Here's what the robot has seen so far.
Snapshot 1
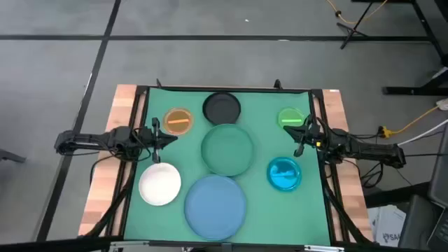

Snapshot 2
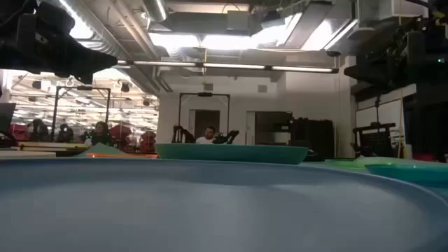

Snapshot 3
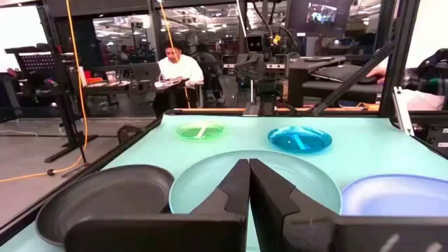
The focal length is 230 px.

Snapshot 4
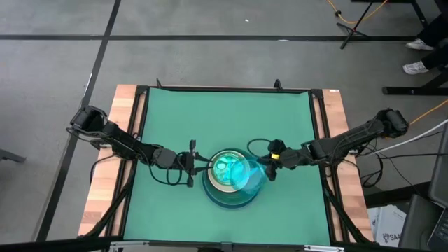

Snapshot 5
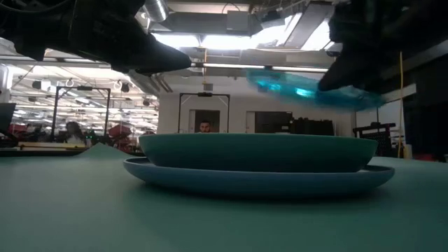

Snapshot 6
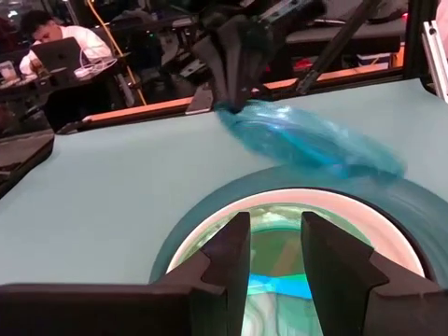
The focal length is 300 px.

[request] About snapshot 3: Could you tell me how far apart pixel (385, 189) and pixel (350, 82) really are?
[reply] 17.0 inches.
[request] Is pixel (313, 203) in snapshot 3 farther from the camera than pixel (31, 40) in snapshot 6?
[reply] No.
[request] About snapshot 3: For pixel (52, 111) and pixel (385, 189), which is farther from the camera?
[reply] Pixel (52, 111).
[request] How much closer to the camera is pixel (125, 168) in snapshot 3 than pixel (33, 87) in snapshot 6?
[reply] 56.1 inches.
